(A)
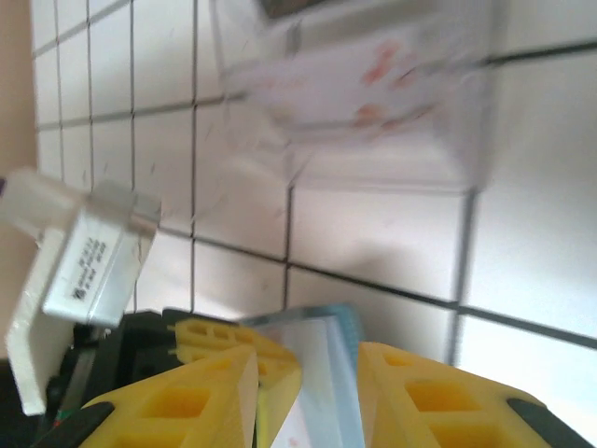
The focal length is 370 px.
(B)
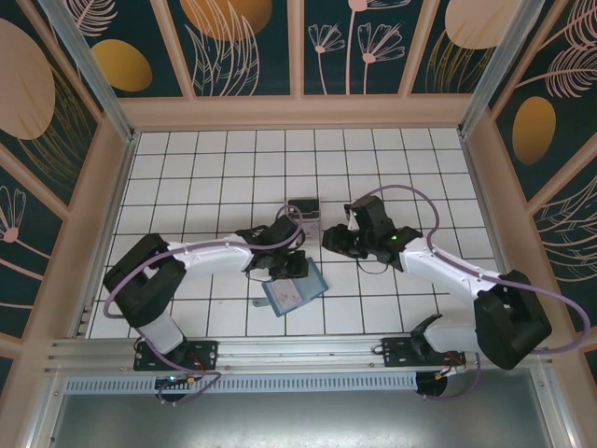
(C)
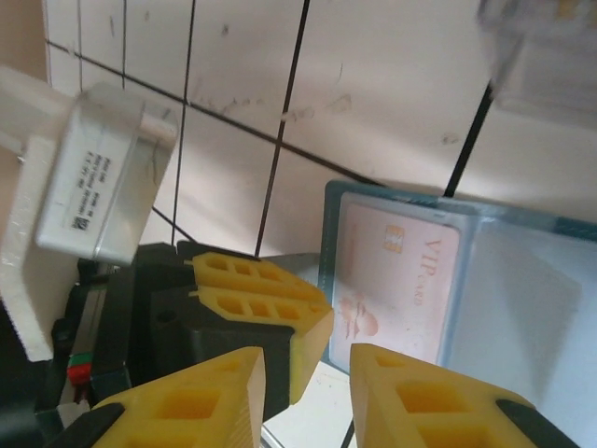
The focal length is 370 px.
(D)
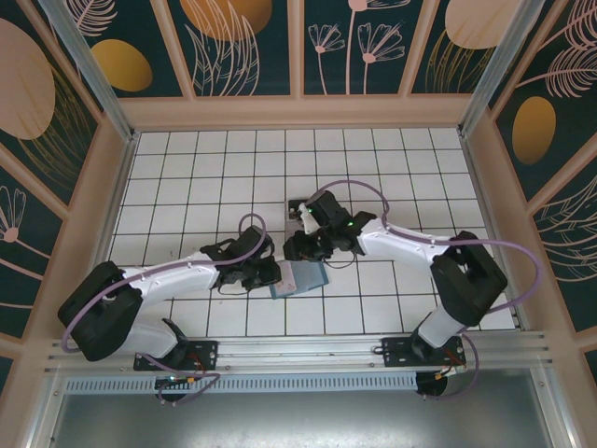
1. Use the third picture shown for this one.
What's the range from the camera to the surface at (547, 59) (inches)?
approx. 4.8 inches
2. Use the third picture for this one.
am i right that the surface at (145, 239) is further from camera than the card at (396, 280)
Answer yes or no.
yes
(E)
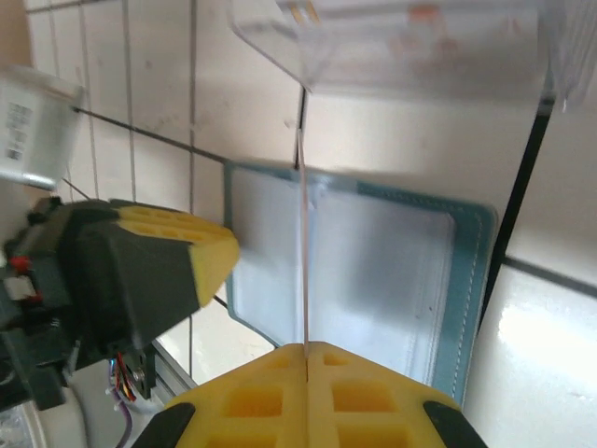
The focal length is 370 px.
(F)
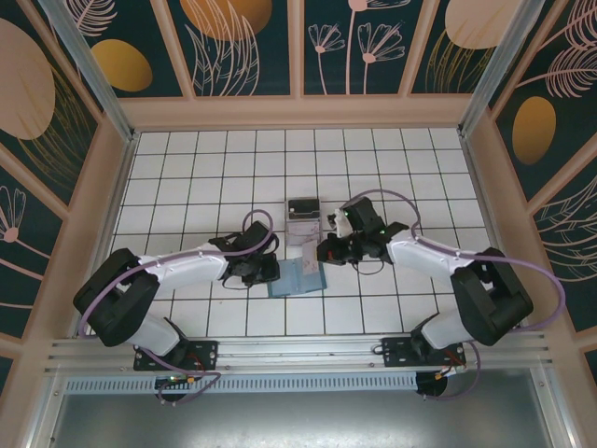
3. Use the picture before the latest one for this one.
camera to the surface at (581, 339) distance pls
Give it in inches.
approx. 4.5 inches
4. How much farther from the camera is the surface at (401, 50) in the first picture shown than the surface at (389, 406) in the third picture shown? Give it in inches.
2.2 inches
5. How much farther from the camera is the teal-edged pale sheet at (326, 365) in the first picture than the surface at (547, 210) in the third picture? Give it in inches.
1.9 inches
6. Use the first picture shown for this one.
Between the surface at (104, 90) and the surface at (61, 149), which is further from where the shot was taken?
the surface at (61, 149)
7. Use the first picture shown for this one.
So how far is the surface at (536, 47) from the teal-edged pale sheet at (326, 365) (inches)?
approx. 6.1 inches
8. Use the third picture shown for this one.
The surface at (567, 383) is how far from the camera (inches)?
approx. 5.1 inches
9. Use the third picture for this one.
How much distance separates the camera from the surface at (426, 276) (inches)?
approx. 6.4 inches
